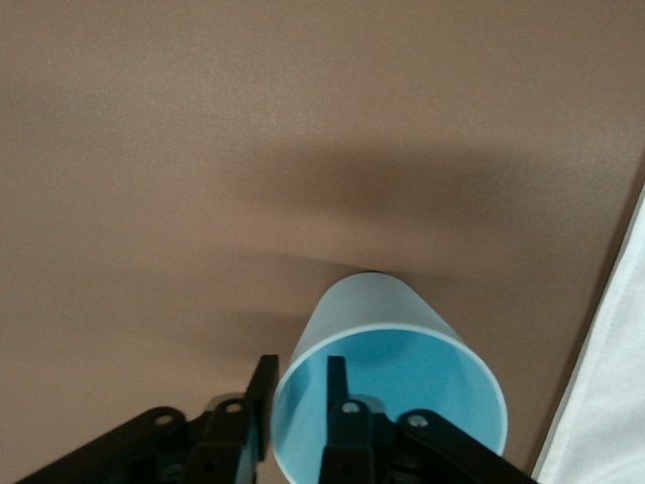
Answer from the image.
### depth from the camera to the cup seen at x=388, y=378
About 204 mm

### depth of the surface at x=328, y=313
About 155 mm

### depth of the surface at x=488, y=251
About 198 mm

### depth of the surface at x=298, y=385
About 161 mm

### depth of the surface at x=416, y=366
About 199 mm

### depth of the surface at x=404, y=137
About 186 mm

